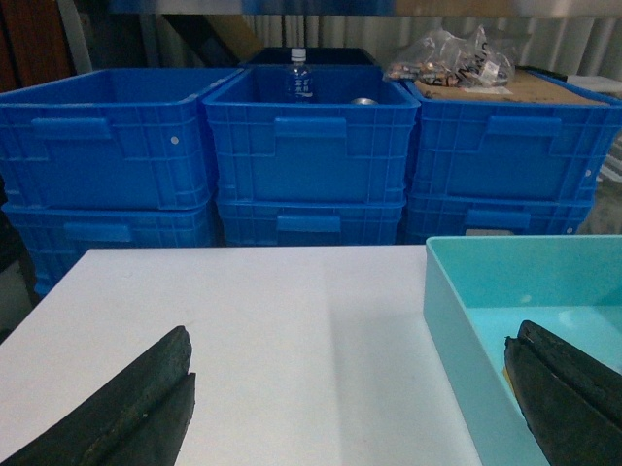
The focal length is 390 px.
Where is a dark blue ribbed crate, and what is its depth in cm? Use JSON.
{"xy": [510, 150], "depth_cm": 61.4}
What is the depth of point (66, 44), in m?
0.876
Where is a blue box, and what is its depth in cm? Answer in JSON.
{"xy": [333, 149], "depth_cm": 58.3}
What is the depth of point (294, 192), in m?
0.622
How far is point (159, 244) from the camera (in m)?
0.616
